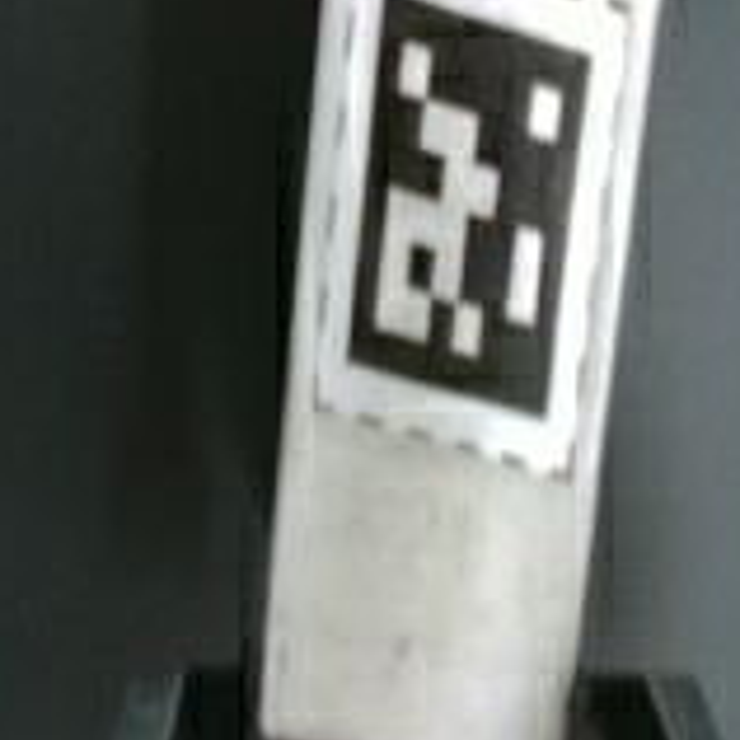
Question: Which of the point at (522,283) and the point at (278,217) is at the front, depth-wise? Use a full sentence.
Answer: Between the point at (522,283) and the point at (278,217), the lens is nearest to the point at (522,283).

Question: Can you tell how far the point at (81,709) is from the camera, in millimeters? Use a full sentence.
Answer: The range from the camera to the point at (81,709) is 99 mm.

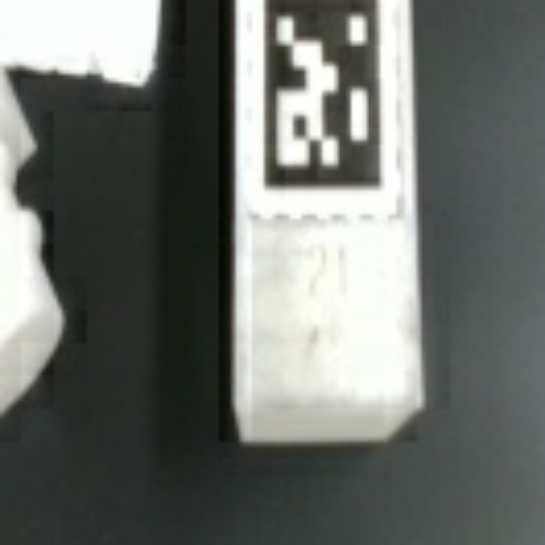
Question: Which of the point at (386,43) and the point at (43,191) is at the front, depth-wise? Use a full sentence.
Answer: Between the point at (386,43) and the point at (43,191), the lens is nearest to the point at (386,43).

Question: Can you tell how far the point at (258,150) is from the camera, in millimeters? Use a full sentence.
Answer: The range from the camera to the point at (258,150) is 108 mm.

